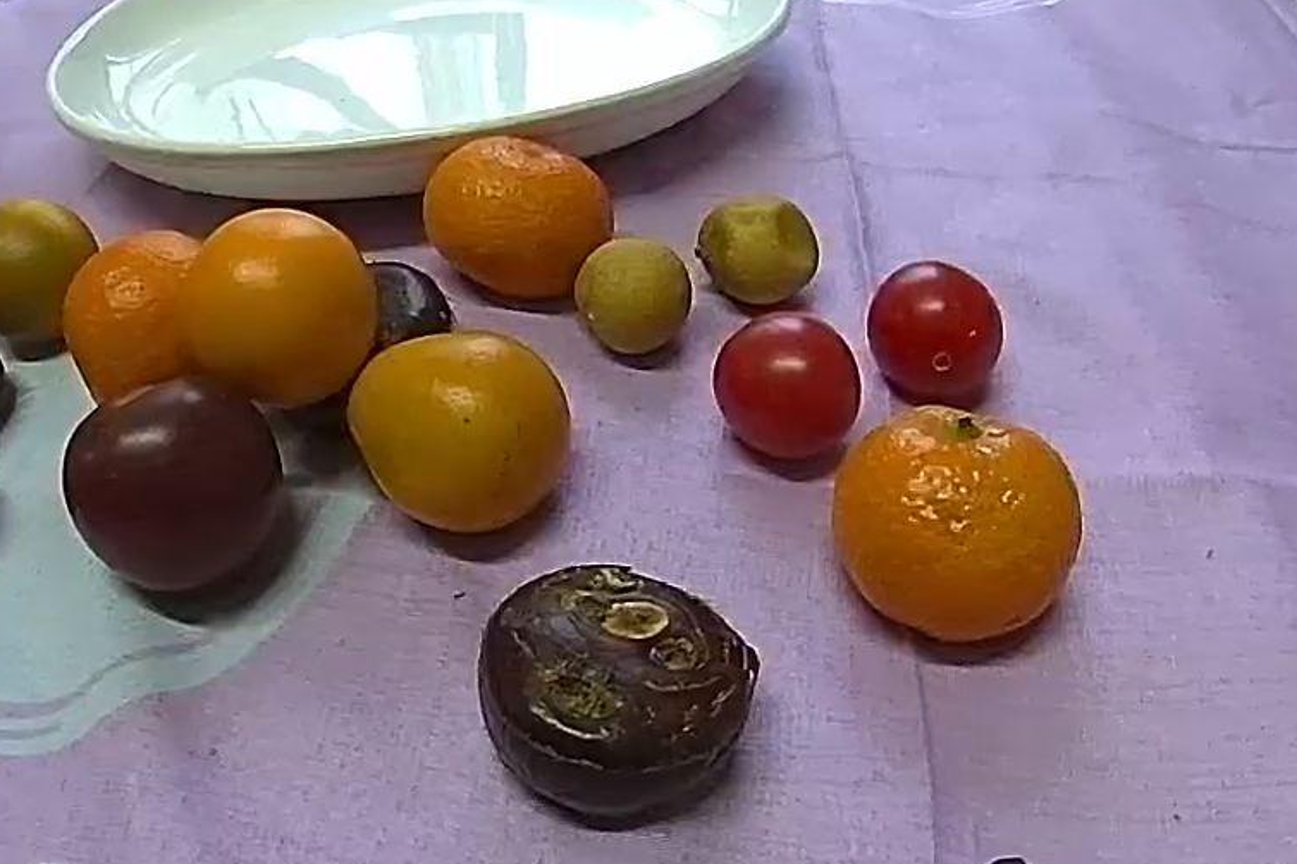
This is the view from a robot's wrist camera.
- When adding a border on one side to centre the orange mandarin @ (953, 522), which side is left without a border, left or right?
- left
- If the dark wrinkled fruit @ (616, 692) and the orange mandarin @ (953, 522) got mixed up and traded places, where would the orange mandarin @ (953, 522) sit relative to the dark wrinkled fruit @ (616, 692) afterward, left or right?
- left
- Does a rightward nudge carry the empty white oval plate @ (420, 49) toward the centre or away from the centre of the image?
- toward the centre
